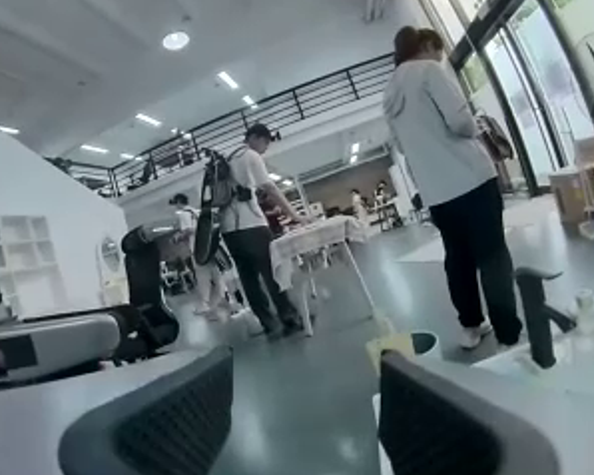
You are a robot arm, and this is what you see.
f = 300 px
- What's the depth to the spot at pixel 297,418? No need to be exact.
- approx. 1.23 metres
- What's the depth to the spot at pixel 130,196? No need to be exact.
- approx. 6.19 metres
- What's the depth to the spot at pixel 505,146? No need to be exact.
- approx. 3.40 metres
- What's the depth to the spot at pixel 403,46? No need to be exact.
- approx. 1.08 metres
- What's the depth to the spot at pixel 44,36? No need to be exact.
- approx. 3.87 metres
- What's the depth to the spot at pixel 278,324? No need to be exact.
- approx. 2.32 metres
